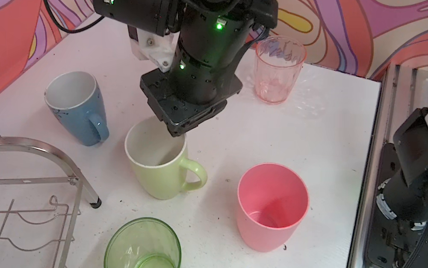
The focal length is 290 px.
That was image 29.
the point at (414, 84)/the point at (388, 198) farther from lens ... the point at (414, 84)
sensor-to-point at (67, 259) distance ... 14.9 inches
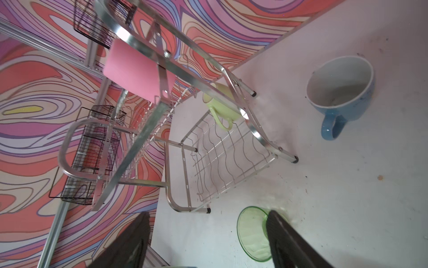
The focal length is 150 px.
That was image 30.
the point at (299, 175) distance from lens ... 12.9 inches
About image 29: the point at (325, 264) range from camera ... 15.1 inches
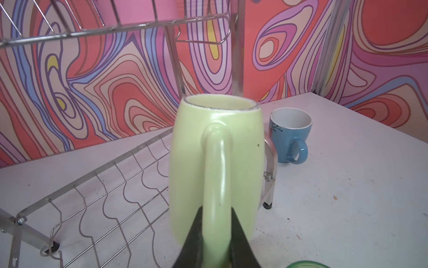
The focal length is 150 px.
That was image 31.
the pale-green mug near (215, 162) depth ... 3.0 inches
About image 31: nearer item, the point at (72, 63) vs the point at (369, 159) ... the point at (369, 159)
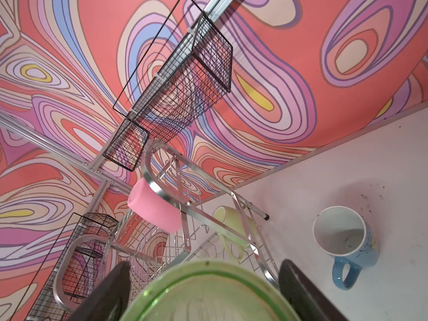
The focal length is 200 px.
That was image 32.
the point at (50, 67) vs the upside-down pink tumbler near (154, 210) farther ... the point at (50, 67)
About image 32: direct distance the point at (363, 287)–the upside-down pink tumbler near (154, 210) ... 15.6 inches
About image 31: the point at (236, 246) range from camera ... 2.5 inches
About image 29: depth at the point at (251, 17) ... 8.9 inches
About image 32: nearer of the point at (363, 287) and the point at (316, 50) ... the point at (363, 287)
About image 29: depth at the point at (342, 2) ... 22.9 inches
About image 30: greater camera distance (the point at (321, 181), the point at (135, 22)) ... the point at (135, 22)
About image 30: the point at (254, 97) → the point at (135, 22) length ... 18.7 inches
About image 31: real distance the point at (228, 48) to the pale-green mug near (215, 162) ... 20.1 inches
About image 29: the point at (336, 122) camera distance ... 20.9 inches
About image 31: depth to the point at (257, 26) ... 19.6 inches
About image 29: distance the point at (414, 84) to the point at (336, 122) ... 7.2 inches
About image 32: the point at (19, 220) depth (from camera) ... 25.6 inches
